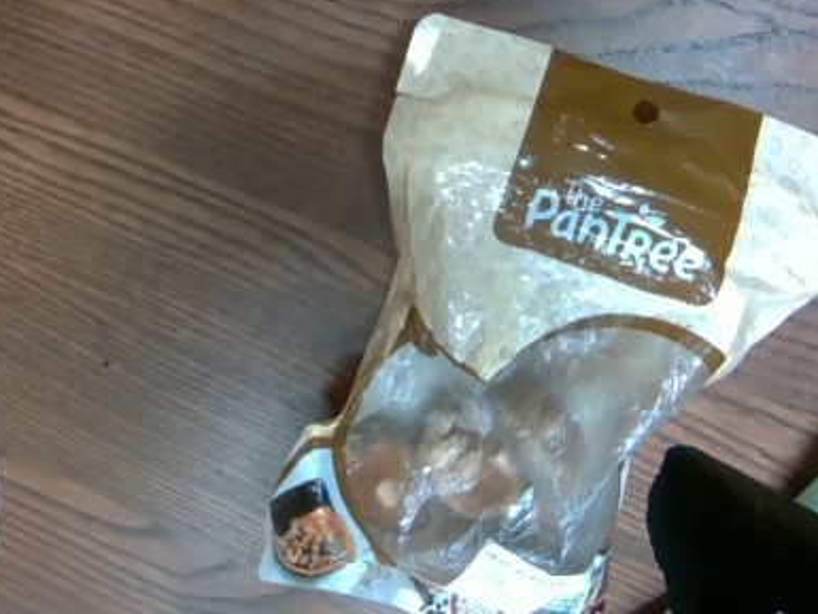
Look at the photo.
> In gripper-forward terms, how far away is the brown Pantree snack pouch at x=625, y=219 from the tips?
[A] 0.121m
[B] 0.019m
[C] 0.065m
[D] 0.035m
A
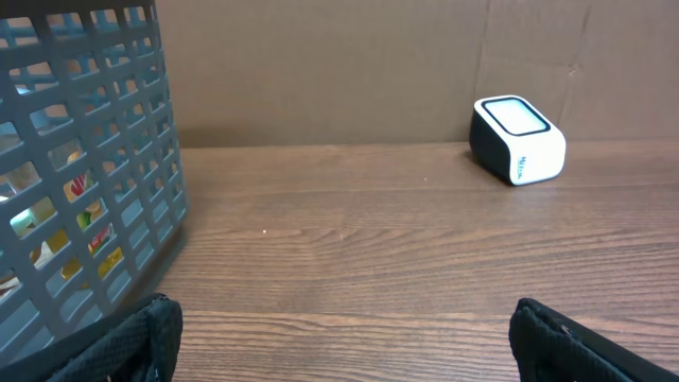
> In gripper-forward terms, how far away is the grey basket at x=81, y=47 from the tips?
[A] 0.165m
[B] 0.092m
A
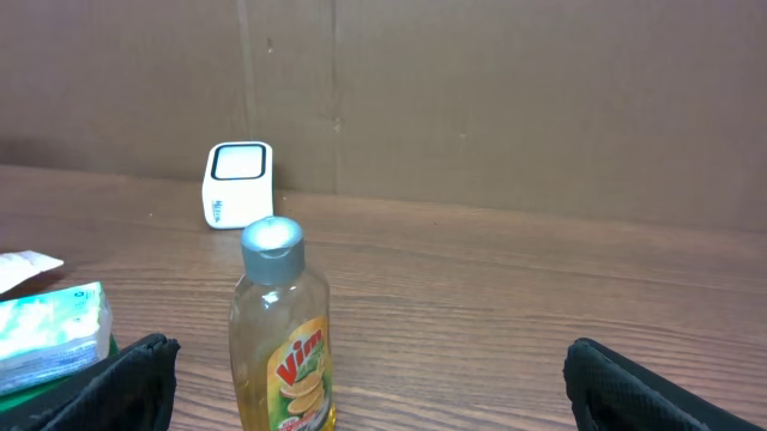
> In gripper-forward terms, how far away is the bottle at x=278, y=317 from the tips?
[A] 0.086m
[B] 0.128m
A
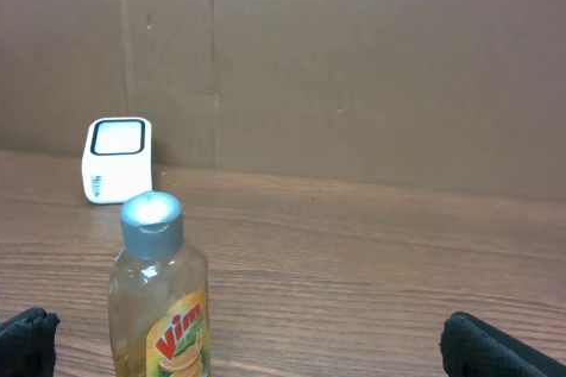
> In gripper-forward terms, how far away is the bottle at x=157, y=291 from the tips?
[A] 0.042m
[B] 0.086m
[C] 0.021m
B
